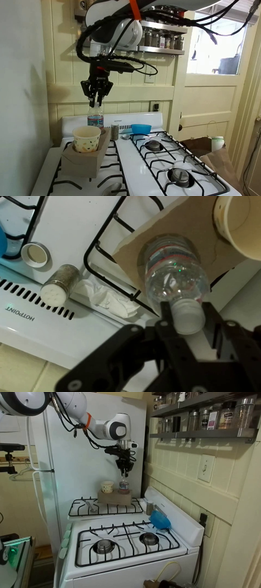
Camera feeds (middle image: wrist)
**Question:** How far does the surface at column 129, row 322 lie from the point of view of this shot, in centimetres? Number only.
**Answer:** 45.5

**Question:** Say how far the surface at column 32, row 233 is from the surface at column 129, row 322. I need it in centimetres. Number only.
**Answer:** 25.5

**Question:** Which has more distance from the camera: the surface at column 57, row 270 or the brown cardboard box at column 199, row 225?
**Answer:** surface at column 57, row 270

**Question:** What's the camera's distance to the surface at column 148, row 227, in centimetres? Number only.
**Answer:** 24.1

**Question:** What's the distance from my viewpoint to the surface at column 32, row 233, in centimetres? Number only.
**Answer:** 37.3

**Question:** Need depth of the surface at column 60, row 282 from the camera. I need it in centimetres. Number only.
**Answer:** 33.2

